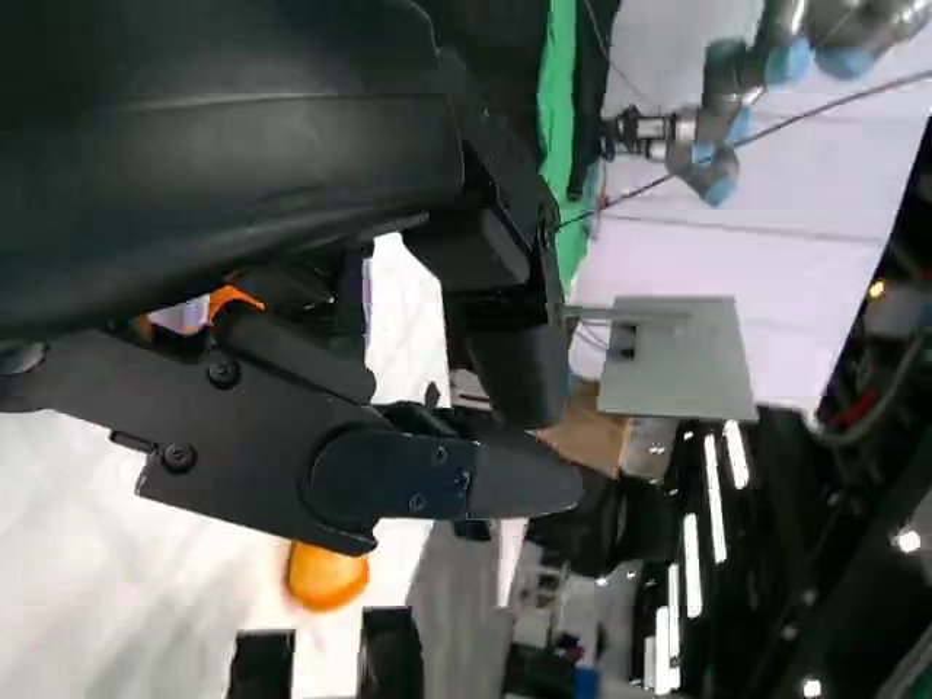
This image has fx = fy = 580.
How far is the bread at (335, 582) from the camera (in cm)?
41.1
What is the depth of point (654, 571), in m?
4.992
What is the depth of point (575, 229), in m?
1.298
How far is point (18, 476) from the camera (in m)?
0.212
